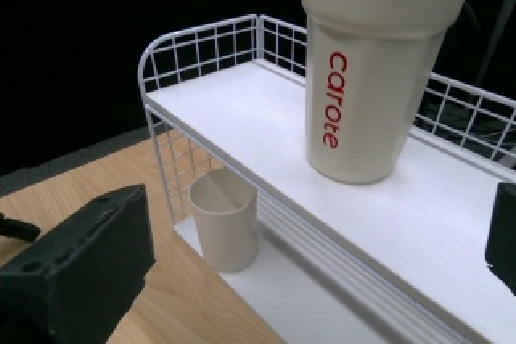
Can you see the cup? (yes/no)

yes

